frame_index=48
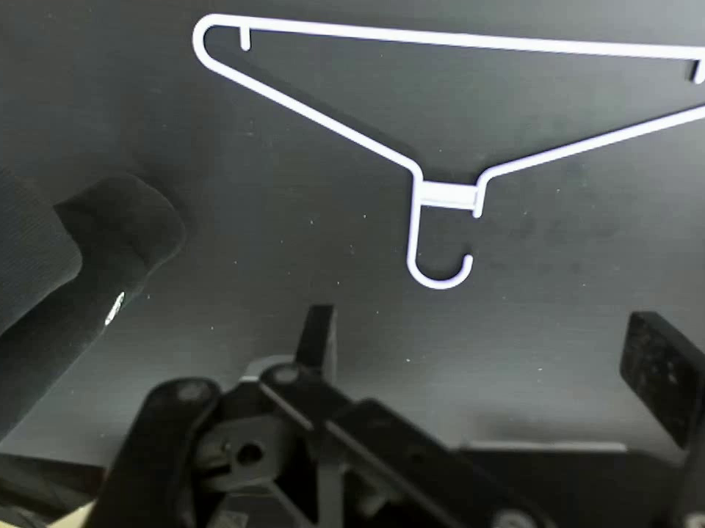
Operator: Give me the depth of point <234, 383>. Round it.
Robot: 22 inches
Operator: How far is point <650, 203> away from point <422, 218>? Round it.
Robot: 7 inches
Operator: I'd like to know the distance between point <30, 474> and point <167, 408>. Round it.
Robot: 70 inches
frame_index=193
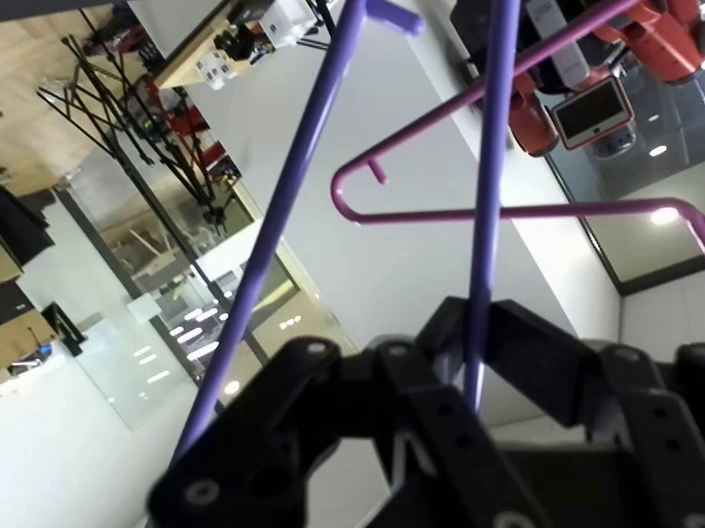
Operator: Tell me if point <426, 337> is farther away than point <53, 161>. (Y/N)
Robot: N
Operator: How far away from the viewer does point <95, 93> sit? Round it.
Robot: 128 inches
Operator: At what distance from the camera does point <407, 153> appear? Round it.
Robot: 86 inches
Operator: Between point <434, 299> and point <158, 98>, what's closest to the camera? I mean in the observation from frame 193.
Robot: Point <434, 299>
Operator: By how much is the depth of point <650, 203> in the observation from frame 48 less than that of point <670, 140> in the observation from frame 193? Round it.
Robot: 132 inches
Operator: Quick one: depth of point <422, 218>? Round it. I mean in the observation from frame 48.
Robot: 17 inches
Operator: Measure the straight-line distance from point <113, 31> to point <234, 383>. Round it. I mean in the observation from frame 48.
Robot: 13 inches
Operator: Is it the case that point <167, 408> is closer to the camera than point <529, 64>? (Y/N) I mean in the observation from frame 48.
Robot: Y
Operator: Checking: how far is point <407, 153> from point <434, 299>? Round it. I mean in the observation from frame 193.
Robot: 26 inches
